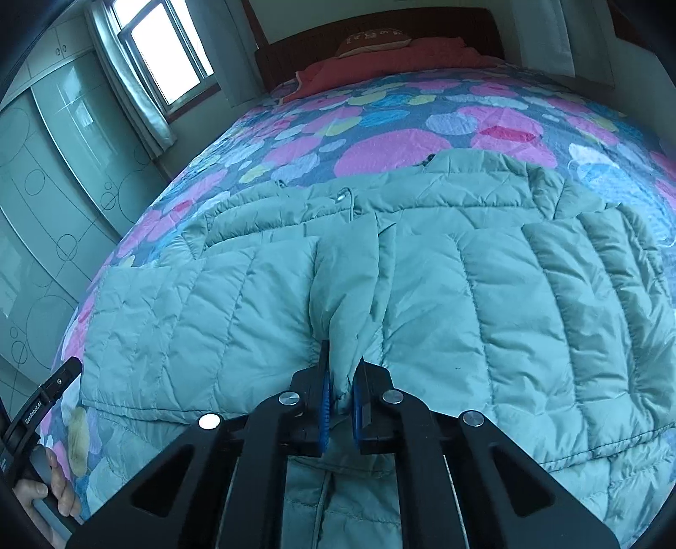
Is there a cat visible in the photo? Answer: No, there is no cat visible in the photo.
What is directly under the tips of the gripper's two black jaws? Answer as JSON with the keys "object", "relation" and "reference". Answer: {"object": "light blue-green quilted garment", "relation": "under", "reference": "gripper jaws"}
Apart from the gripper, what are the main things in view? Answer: Quilted garment, bed, pillows, window, curtains, wardrobe, hand
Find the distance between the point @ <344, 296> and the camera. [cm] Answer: 12.9 centimeters
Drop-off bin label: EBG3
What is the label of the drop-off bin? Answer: The drop-off bin label is EBG3.
